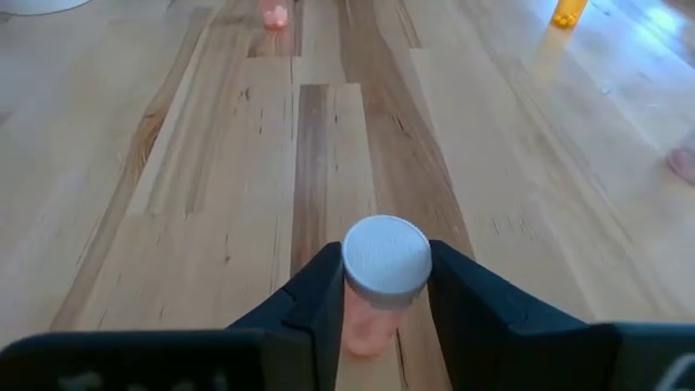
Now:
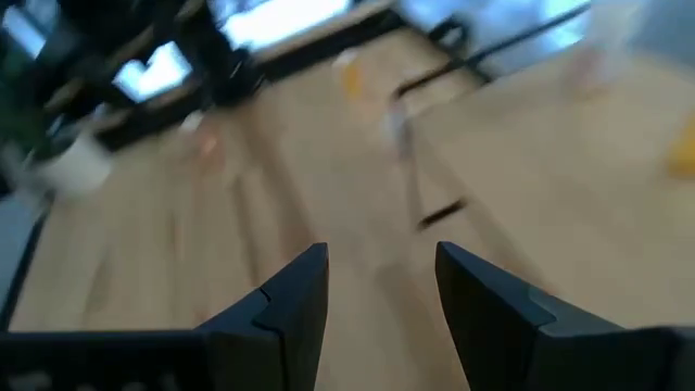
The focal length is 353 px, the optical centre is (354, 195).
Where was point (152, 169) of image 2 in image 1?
[163, 18]
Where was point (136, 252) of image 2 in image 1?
[51, 148]
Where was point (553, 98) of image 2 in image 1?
out of view
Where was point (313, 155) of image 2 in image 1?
[480, 104]
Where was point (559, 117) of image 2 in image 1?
out of view
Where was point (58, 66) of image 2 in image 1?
moved
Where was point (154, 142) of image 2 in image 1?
out of view
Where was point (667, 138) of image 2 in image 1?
out of view
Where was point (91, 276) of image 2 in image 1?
out of view
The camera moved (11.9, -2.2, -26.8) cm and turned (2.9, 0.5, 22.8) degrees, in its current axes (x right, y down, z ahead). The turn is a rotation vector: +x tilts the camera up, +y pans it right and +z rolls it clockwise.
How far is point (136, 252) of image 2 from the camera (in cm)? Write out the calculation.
Same point in image 1: (51, 148)
Lens distortion: small
Corrected for the turn = (51, 148) rotated by (-2.9, -0.5, -22.8) degrees = (54, 288)
Shift in x = 54 - 136 = -82 px
Pixels from centre = 54 - 354 = -300 px
Depth = (focal length · move right - pixels from centre · move ahead) / shift = (353 · 11.9 - (-300) · (-26.8)) / (-82) = (4200.7 - 8040) / (-82) = -3839.3 / (-82) = 46.8 cm
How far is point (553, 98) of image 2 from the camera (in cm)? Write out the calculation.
Same point in image 1: out of view, so can't triangulate
Depth by eye ≈ 27.1 cm
